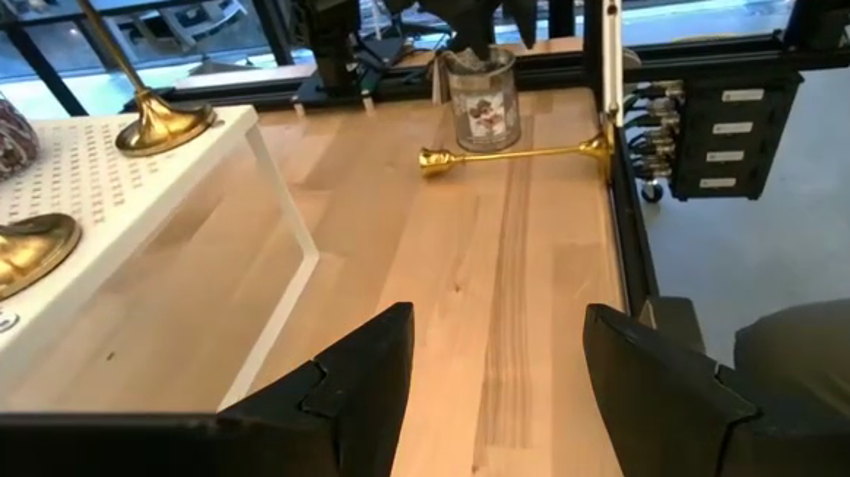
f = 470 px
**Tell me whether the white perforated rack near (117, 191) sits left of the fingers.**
yes

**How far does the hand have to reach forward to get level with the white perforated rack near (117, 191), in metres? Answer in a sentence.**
Along where the gripper points, the separation between its tips and the white perforated rack near (117, 191) is 0.17 m.

